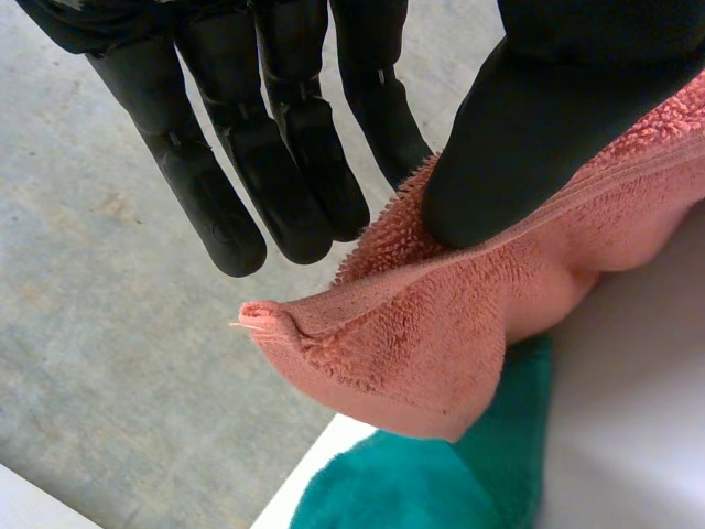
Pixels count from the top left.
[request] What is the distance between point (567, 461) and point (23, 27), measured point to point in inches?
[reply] Roughly 28.9 in in a straight line.
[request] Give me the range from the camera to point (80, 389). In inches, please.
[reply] 21.4 in.
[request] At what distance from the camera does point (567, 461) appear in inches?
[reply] Estimated at 10.1 in.
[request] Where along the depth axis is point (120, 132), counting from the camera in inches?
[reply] 22.0 in from the camera.
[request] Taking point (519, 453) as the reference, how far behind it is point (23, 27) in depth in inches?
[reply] By about 10.0 in.
